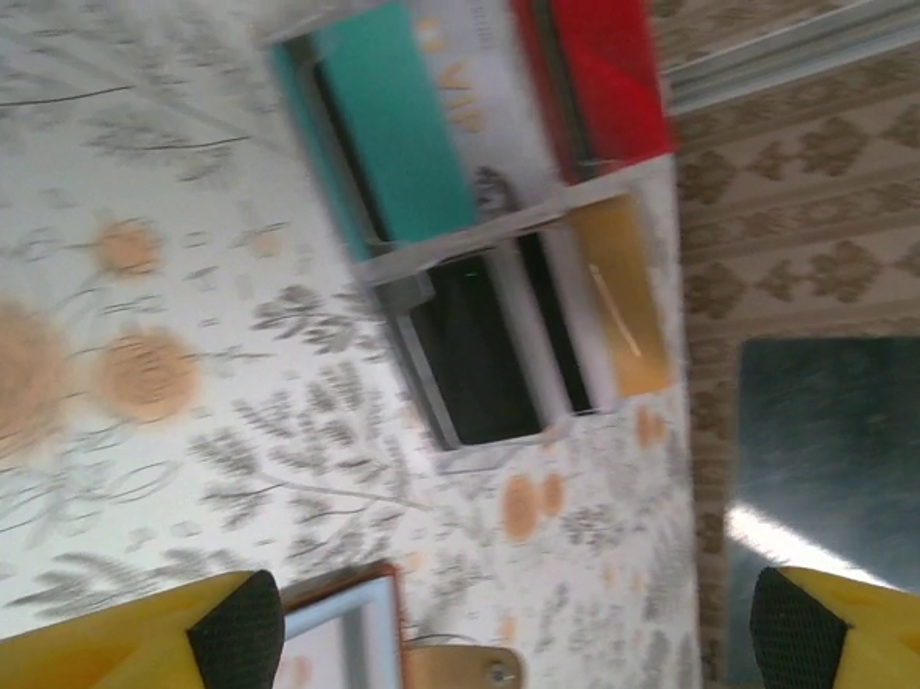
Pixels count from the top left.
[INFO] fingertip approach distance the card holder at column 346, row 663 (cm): 8.4
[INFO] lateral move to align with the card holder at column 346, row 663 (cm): left by 6.0
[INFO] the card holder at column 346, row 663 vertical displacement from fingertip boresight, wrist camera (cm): down by 12.1
